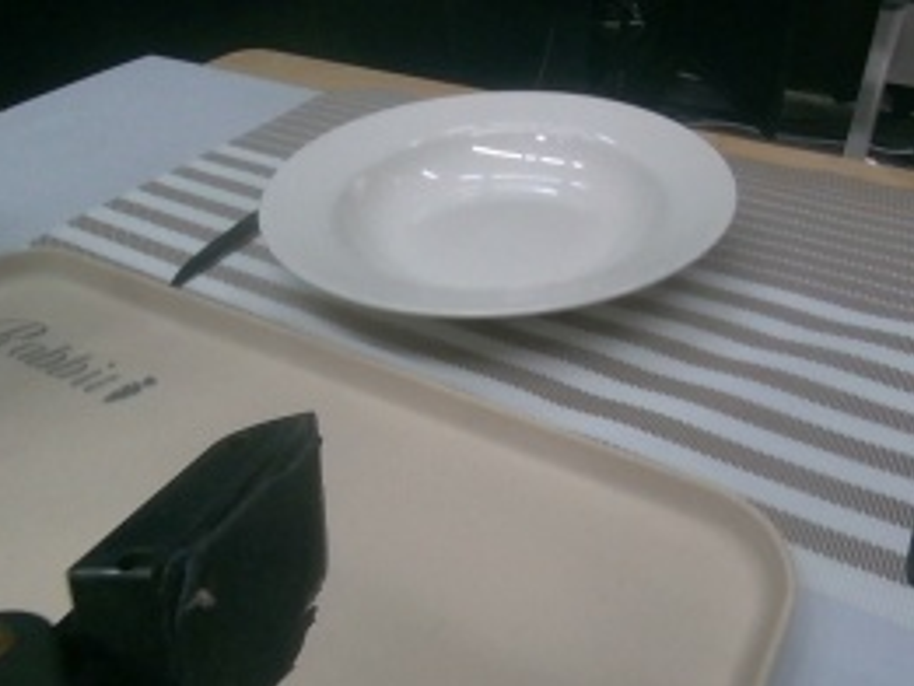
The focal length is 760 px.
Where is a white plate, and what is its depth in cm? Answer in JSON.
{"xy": [485, 204], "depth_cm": 38.9}
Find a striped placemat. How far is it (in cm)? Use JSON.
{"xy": [772, 376], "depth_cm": 29.5}
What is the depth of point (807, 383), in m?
0.291
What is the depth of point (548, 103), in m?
0.414
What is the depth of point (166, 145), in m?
0.471
